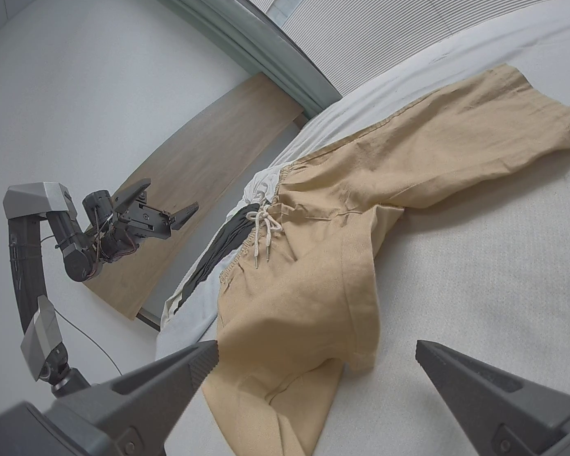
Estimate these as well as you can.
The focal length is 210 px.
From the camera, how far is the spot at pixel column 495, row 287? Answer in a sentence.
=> The spot at pixel column 495, row 287 has a depth from the camera of 7.7 cm.
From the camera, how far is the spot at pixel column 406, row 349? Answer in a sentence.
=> The spot at pixel column 406, row 349 has a depth from the camera of 10.0 cm.
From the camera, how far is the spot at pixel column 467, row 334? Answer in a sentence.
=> The spot at pixel column 467, row 334 has a depth from the camera of 7.7 cm.
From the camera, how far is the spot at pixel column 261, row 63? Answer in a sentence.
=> The spot at pixel column 261, row 63 has a depth from the camera of 112.6 cm.
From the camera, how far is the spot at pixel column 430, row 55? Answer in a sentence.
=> The spot at pixel column 430, row 55 has a depth from the camera of 47.7 cm.
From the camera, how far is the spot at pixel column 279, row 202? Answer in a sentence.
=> The spot at pixel column 279, row 202 has a depth from the camera of 38.0 cm.
